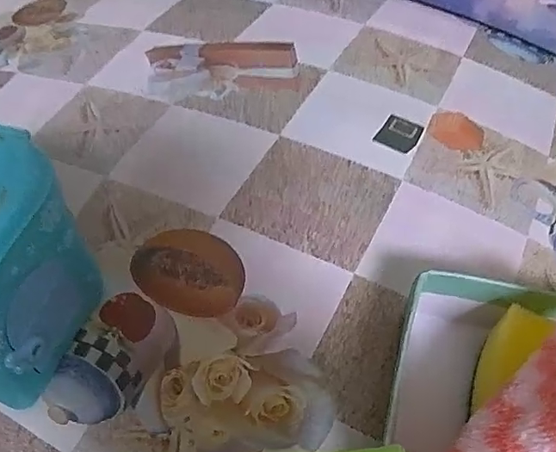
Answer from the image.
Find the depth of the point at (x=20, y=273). 6.1 in
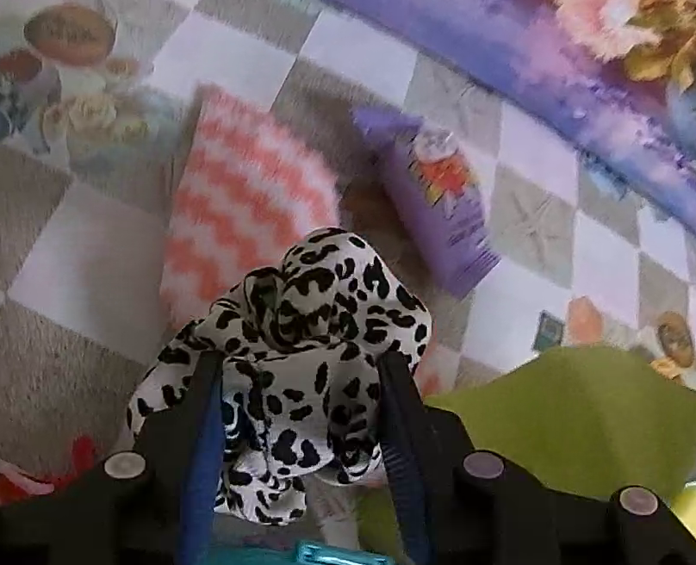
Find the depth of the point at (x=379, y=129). 9.4 in
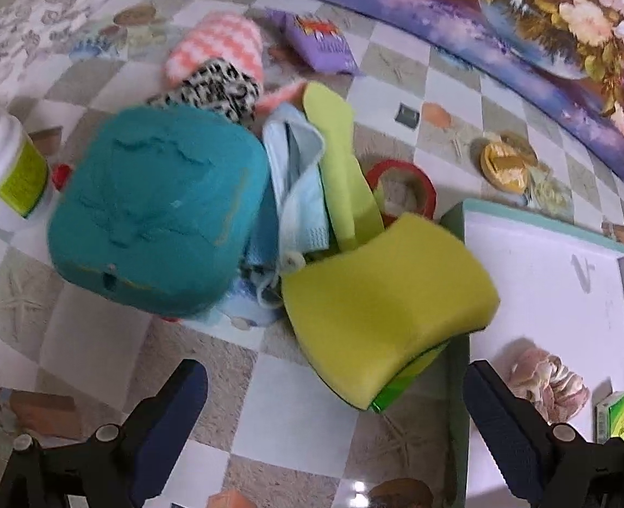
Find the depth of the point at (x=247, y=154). 4.8 in
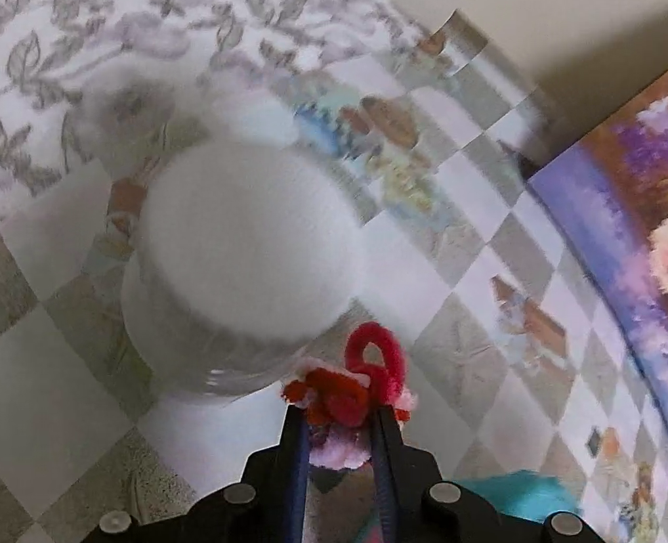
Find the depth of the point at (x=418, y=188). 10.6 in
